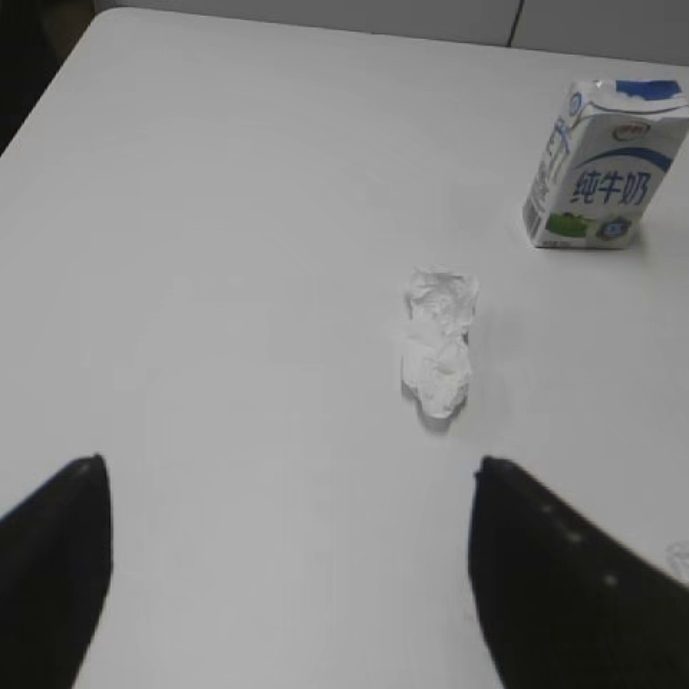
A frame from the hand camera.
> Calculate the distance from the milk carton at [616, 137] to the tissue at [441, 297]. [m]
About 0.138 metres.
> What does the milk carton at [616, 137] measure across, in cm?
About 7.1 centimetres.
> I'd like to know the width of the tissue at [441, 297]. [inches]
About 1.4 inches.
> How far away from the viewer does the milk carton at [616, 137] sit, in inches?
About 16.5 inches.
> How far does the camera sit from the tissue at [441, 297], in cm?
About 42.3 centimetres.
